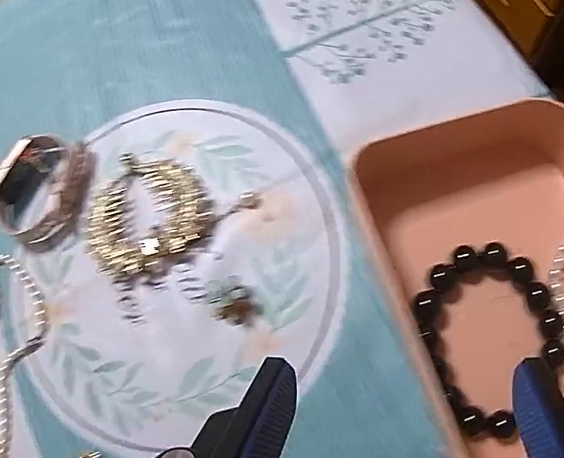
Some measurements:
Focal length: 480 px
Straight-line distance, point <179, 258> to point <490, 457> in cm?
18.9 cm
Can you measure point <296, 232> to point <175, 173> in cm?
7.8 cm
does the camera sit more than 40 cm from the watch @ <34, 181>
no
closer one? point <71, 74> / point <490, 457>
point <490, 457>
